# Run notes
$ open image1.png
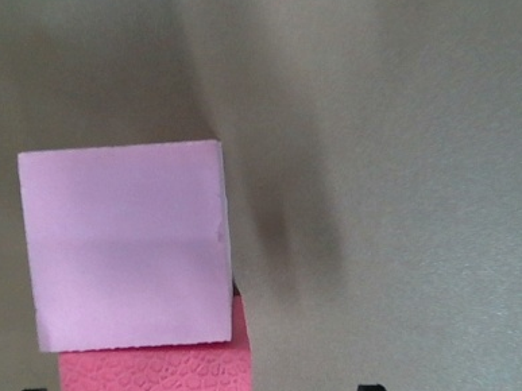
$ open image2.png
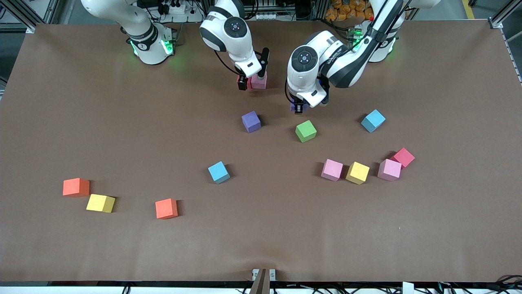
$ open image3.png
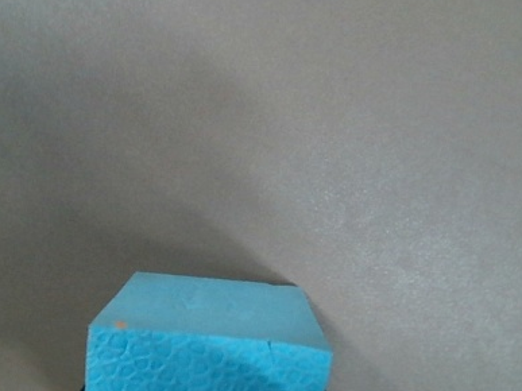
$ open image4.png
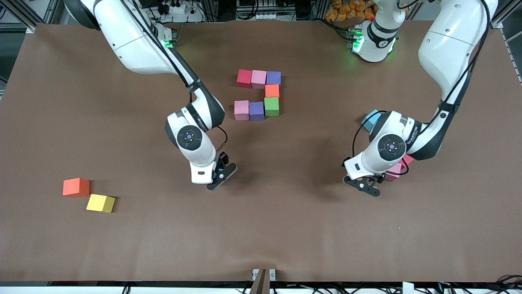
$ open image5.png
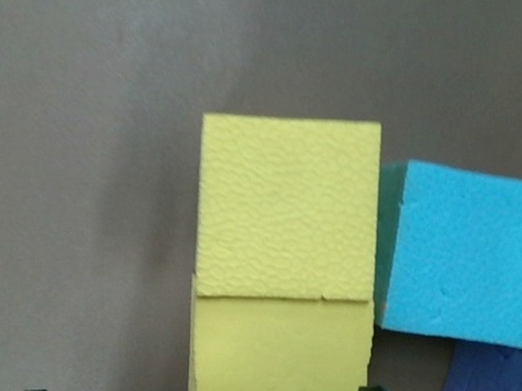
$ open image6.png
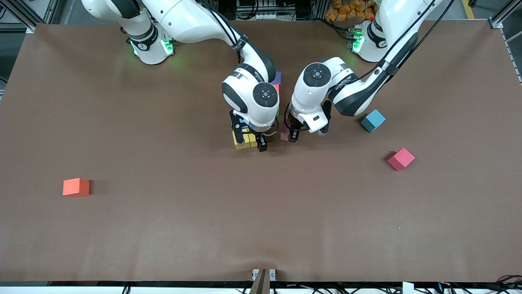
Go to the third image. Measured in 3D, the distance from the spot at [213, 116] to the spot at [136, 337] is 8.6 cm.
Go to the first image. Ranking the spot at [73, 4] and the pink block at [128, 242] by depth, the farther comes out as the spot at [73, 4].
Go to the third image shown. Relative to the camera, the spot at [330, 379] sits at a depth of 18.6 cm.
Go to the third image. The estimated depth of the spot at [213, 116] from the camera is 18.0 cm.
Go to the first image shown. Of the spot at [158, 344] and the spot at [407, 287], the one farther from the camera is the spot at [407, 287].
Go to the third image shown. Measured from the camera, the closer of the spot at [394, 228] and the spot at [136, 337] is the spot at [136, 337].
